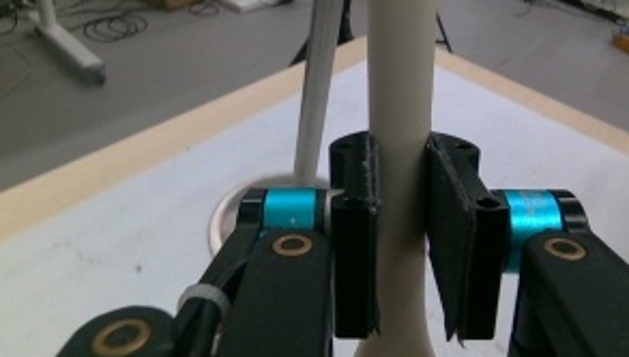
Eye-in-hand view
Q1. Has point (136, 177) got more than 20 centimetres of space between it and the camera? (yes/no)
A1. yes

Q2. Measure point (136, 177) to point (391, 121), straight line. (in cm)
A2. 40.1 centimetres

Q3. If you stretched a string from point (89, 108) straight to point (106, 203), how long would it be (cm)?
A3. 128.2 centimetres

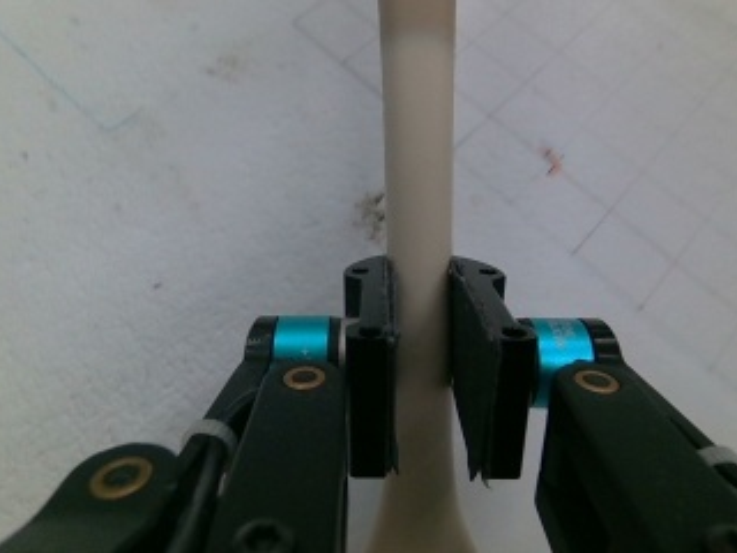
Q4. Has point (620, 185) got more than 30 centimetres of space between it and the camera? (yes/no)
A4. no

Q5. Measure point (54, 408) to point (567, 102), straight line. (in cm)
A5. 17.4 centimetres

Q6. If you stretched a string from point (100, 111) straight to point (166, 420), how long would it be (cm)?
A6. 9.6 centimetres

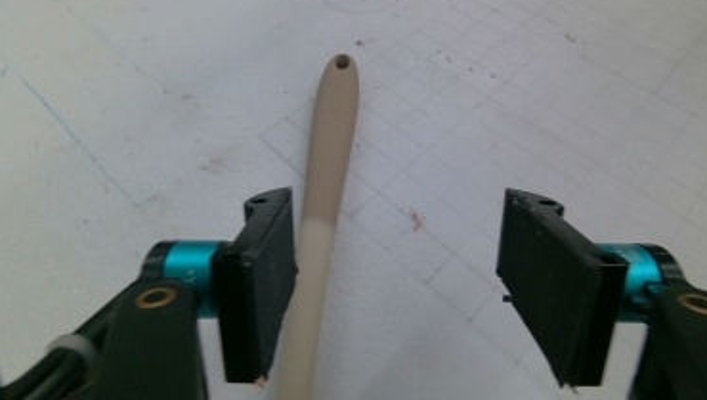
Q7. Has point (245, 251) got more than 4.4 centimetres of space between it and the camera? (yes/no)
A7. yes

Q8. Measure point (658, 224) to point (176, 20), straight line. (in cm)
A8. 31.5 centimetres

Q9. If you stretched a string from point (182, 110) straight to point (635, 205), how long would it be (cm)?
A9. 24.9 centimetres

